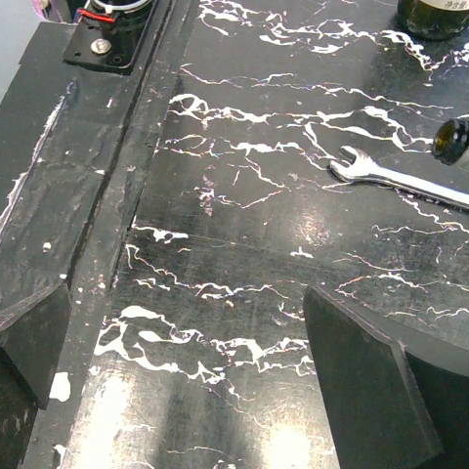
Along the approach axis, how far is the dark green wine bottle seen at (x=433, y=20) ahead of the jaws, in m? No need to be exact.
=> 0.33
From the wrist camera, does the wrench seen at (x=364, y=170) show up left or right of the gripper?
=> right
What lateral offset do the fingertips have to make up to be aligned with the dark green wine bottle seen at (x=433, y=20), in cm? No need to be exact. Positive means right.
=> 24
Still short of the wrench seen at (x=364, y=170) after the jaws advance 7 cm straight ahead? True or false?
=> True
